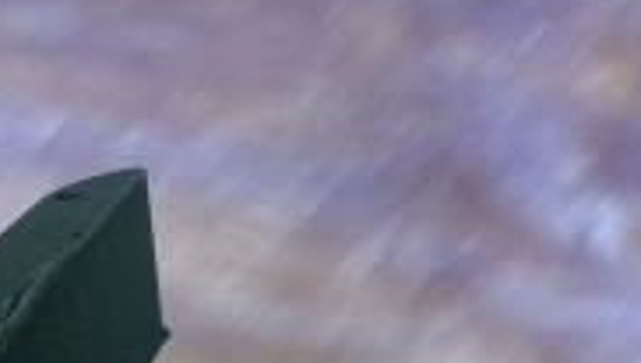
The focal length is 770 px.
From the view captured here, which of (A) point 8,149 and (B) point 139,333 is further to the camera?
(A) point 8,149

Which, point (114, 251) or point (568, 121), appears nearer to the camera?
point (114, 251)

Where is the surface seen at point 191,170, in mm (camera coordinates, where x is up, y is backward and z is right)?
(2, -176, -28)

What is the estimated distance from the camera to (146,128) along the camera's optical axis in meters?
0.183

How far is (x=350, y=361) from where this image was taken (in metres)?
0.148

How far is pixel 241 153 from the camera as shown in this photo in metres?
0.178

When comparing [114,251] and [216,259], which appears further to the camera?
[216,259]

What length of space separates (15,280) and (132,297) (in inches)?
0.88

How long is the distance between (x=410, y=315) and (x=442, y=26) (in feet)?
0.278

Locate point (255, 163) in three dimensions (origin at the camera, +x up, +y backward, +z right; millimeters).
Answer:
(4, -176, -14)

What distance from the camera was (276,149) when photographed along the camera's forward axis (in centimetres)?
17.8

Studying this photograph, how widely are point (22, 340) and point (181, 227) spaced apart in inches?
3.72

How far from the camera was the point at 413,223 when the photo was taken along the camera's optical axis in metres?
0.165

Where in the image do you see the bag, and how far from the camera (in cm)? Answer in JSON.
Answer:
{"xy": [346, 79], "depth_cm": 19.1}

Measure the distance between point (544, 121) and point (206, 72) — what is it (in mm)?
84

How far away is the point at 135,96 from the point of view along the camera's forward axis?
0.621 ft

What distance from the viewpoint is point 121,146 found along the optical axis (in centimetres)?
18.0

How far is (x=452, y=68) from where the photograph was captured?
19.2cm
